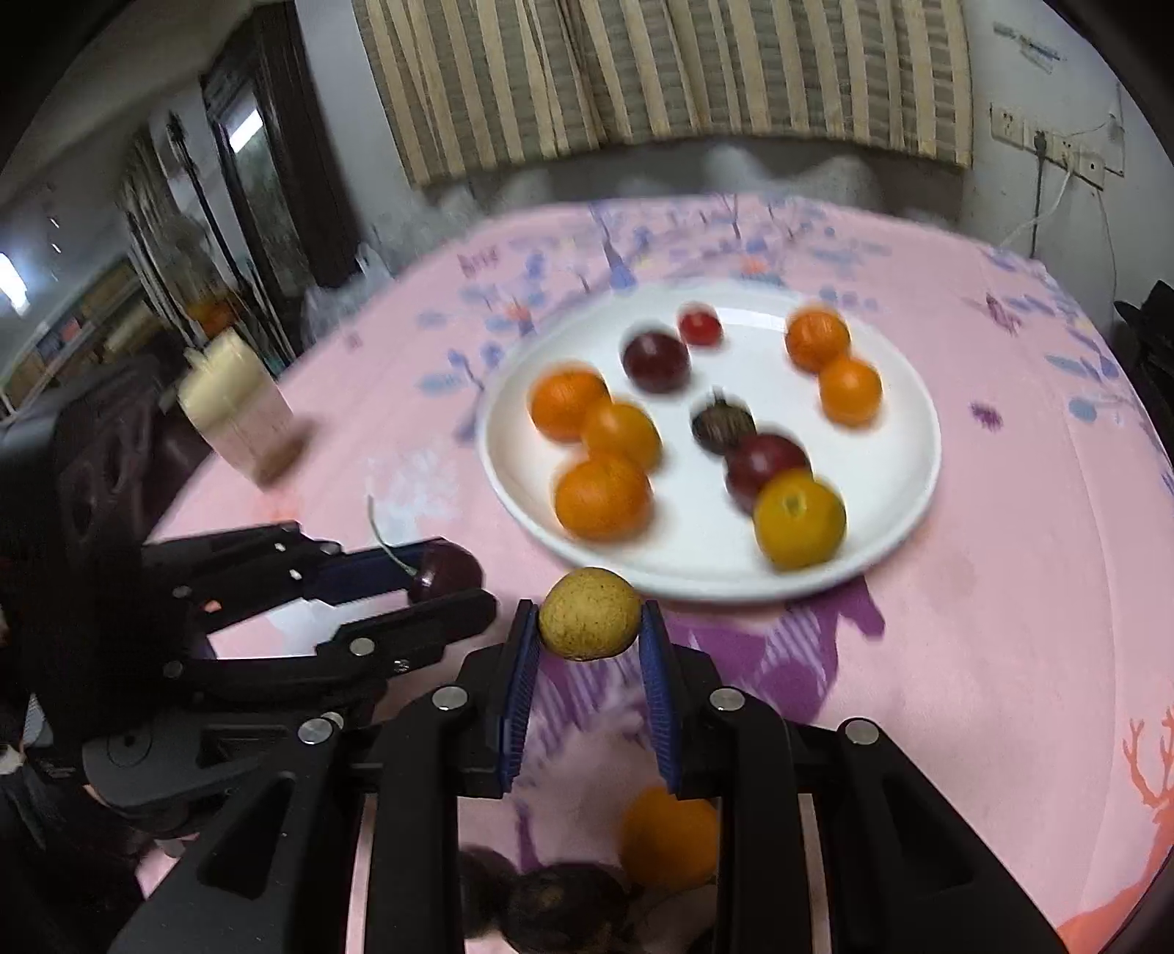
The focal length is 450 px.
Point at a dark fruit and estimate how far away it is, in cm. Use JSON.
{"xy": [654, 356], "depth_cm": 24.7}
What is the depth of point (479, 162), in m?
0.902
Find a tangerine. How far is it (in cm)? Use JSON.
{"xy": [564, 395], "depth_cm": 23.3}
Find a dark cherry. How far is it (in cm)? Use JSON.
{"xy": [446, 571], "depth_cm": 14.6}
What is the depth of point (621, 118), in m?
0.651
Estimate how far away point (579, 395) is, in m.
0.232
